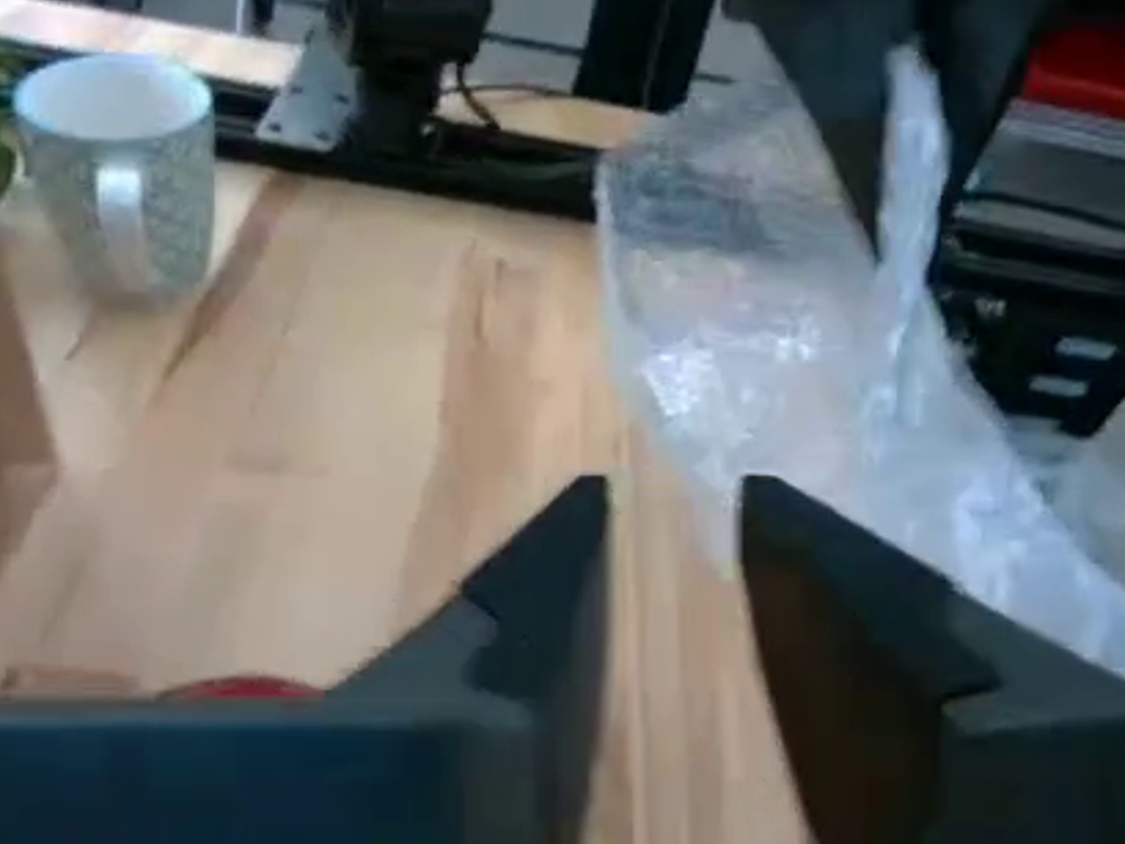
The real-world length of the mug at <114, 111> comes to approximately 120mm.
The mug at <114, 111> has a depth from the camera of 429mm.
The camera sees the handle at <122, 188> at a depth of 399mm.
